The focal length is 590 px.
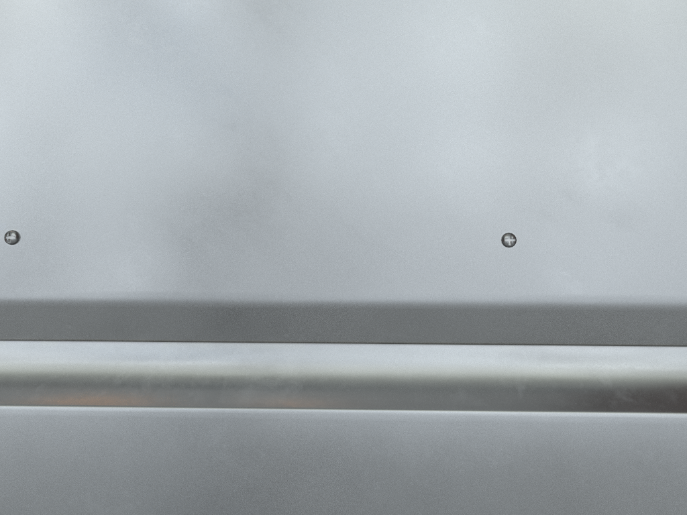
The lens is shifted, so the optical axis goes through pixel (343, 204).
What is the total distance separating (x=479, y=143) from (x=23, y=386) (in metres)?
0.29

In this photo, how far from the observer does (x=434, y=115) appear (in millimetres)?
344

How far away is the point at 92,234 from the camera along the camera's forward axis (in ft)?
1.12

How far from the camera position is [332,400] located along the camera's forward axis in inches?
12.7

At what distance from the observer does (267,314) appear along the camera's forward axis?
34cm

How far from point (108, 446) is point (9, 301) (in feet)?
0.33

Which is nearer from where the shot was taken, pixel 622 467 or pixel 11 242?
pixel 622 467

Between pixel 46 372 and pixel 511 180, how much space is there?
11.3 inches

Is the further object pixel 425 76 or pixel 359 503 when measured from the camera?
pixel 425 76

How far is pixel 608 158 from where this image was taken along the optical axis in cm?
34

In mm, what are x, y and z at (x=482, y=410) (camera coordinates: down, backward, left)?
(110, -318, -74)

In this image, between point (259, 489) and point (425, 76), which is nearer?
point (259, 489)

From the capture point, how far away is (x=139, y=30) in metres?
0.35

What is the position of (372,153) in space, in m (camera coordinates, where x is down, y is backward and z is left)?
(-0.03, -0.34, -0.02)

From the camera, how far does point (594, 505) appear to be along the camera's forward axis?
0.31 metres

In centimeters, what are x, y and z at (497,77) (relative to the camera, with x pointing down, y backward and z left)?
(-7, -34, -9)

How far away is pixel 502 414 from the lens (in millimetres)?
317

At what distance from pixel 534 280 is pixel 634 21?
0.16m

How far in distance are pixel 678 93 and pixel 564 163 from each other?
8cm

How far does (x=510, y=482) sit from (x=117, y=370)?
0.74 feet

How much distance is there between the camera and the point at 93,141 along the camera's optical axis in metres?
0.35
